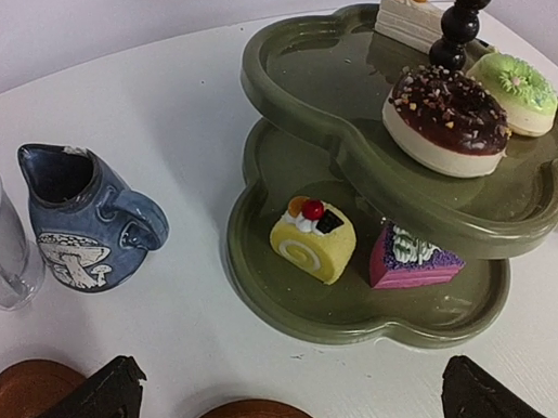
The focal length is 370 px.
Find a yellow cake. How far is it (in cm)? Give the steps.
Pixel: (312, 235)
Edges: (282, 214), (349, 259)
Size in the image = sqrt((349 - 282)^2 + (259 - 214)^2) = 81 px
True size ≈ 5.6 cm
Distance = focal length * true size / size in the image = 370 * 5.6 / 81 = 25.6 cm
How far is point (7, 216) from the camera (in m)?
0.187
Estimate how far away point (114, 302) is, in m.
0.245
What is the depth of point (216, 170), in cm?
33.5
